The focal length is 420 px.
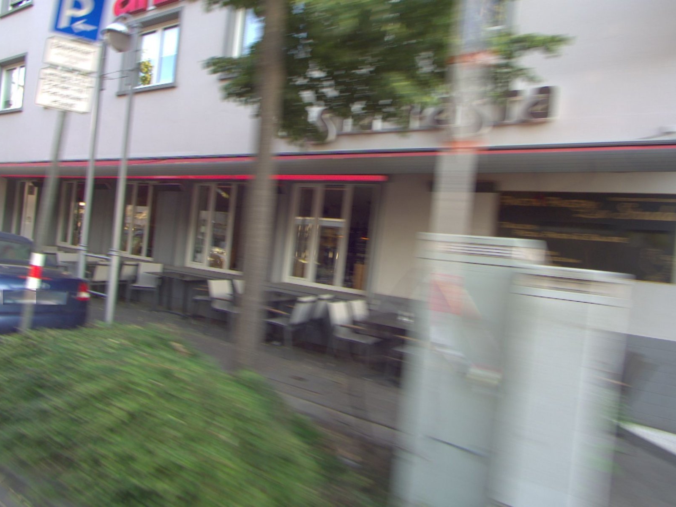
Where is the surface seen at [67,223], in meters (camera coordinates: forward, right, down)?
(11.40, -7.65, -0.81)

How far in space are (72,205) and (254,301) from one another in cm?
1007

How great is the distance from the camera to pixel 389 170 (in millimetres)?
4490

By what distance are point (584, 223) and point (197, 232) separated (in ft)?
23.5

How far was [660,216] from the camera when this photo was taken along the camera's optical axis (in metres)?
5.01

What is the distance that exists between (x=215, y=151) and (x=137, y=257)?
10.8ft

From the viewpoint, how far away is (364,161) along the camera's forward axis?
15.2ft

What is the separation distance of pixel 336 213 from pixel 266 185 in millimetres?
11298

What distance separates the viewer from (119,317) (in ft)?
23.7

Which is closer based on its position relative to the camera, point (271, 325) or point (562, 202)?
point (562, 202)

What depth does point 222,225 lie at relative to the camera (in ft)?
48.6

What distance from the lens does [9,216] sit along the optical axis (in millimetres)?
12194

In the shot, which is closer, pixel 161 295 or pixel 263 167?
pixel 263 167

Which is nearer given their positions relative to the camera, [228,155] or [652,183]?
[652,183]

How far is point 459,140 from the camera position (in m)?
1.77

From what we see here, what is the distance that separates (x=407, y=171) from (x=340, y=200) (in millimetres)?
8052

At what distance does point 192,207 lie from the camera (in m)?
8.73

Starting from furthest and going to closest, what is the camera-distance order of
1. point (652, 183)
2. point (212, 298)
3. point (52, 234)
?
point (52, 234) → point (212, 298) → point (652, 183)

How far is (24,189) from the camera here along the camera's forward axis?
12524 millimetres

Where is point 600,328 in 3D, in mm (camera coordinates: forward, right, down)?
(1824, 1106, 309)

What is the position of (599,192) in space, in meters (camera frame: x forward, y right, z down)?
(5.35, 3.20, -0.72)

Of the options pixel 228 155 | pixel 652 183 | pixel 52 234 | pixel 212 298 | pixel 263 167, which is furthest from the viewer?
pixel 52 234

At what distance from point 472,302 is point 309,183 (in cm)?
556
